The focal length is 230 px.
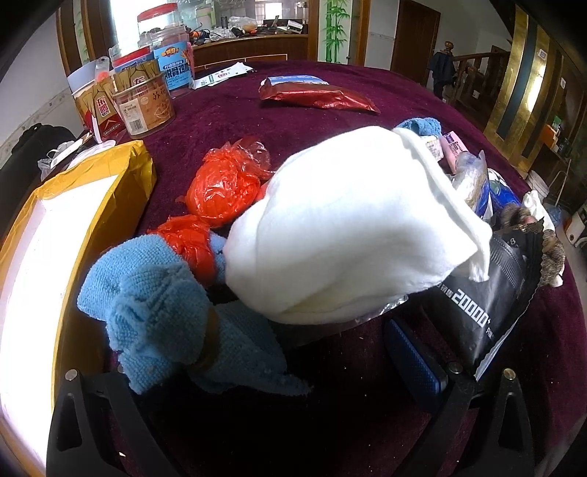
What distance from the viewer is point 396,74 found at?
1.442ft

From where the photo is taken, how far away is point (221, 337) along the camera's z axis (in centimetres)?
6.4

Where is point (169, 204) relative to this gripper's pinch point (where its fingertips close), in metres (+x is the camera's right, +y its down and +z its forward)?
(-0.095, -0.073, 0.027)

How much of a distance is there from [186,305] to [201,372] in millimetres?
23

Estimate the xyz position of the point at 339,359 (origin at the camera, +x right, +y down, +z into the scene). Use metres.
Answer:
(0.025, 0.053, 0.101)

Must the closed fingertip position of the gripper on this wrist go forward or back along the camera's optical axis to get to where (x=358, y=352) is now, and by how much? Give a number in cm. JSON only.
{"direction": "back", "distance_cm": 2.9}

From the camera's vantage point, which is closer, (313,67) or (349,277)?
(349,277)

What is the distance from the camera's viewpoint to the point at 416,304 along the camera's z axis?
114 millimetres

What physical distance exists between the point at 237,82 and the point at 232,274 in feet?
1.47

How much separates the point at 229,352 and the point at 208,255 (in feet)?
0.14

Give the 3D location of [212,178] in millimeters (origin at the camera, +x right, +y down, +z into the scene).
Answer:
(-43, -42, 117)

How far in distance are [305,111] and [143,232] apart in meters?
0.24

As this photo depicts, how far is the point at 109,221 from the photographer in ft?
0.36

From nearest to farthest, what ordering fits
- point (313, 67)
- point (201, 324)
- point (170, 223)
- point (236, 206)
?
point (201, 324) < point (170, 223) < point (236, 206) < point (313, 67)

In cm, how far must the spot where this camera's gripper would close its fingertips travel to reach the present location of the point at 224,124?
22.8

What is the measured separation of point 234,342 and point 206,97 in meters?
0.41

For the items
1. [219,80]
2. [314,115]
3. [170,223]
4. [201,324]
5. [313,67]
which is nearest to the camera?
[201,324]

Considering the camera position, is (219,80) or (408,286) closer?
(408,286)

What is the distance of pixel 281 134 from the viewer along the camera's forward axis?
214mm

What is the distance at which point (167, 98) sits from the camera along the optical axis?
23.1cm

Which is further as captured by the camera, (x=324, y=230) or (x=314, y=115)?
(x=314, y=115)

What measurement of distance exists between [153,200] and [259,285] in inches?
5.72

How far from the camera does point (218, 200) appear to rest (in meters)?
0.12

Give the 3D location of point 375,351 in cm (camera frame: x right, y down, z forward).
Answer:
(4.4, 5.1, 10.2)

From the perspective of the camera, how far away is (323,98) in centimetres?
25.1

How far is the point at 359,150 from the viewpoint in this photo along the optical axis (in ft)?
0.25

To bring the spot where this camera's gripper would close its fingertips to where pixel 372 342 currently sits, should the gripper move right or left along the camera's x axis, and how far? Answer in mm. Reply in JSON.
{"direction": "right", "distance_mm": 43}
